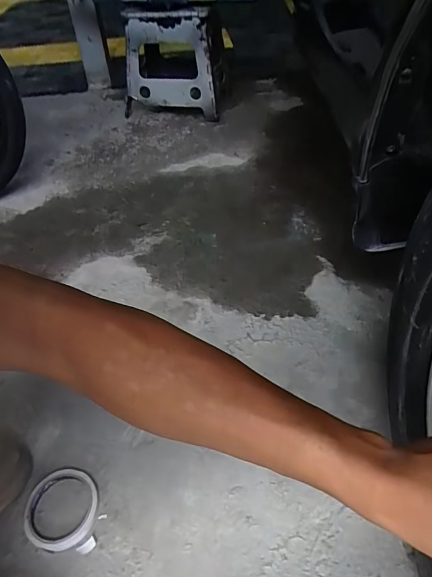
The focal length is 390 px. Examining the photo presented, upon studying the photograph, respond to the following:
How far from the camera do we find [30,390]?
63.3 cm

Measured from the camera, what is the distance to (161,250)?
88.4 cm

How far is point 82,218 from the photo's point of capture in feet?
3.307

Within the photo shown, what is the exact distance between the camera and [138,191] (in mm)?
1087

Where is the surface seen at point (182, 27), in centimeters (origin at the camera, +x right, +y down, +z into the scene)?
(-10.8, -84.3, 128.3)

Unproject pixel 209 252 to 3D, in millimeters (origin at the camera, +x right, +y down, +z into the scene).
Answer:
(-15, -79, 868)

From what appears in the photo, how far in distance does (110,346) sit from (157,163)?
3.483 ft

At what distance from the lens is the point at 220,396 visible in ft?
0.770

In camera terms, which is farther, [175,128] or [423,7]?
[175,128]

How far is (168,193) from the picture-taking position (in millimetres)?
1070

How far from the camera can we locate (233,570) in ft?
1.480

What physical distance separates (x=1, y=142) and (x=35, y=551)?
0.954 m

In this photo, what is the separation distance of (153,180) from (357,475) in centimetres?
102.1

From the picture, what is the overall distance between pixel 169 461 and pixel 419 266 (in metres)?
0.402

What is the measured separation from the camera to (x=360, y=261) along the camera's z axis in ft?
2.651

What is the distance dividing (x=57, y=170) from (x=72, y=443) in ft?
2.993

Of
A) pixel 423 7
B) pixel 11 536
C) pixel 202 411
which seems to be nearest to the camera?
pixel 202 411

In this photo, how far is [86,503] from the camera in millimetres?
502

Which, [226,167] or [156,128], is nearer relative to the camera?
[226,167]

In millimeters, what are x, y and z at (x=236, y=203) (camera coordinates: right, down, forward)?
(52, -222, 1025)

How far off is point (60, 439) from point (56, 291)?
16.11 inches

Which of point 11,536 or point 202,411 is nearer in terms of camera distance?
point 202,411

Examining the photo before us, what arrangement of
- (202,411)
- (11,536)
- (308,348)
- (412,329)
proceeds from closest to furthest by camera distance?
(202,411) < (412,329) < (11,536) < (308,348)
